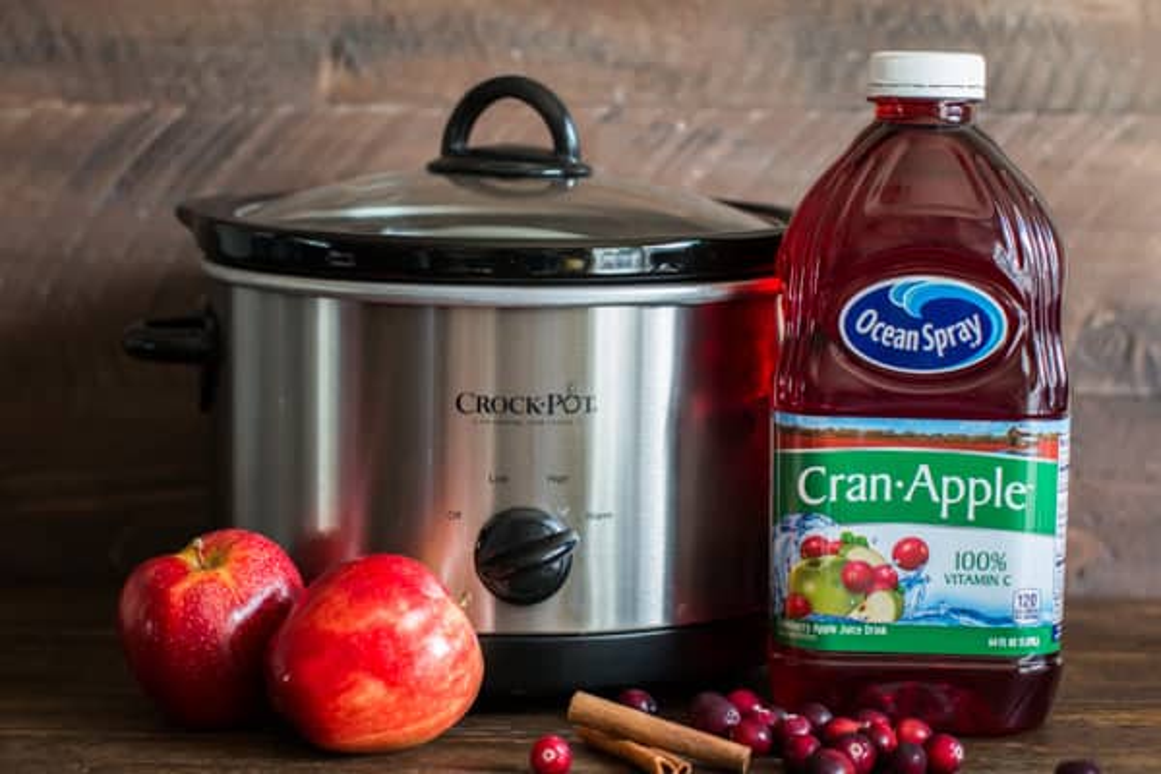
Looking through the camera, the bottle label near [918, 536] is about 43.7 inches away.
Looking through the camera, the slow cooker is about 43.8 inches away.
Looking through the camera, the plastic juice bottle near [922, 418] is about 43.4 inches away.
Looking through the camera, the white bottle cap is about 43.3 inches away.
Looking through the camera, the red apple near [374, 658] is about 42.1 inches away.
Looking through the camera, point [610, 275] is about 43.6 inches away.
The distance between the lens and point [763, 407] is 45.9 inches.
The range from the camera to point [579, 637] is 44.7 inches.
